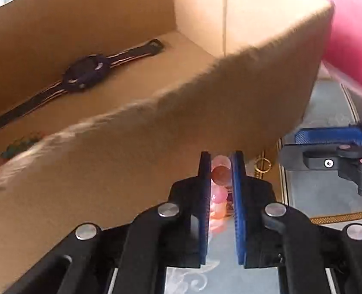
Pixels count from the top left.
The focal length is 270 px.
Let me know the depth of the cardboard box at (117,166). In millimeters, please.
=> I'd estimate 113 mm.
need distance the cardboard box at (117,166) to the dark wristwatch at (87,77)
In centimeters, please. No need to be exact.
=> The distance is about 19 cm.
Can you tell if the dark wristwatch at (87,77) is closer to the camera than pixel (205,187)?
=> no
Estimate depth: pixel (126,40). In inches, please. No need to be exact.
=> Looks like 12 in.
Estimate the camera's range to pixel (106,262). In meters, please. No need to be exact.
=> About 0.08 m.
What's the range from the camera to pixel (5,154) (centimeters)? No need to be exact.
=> I'd estimate 23 cm.
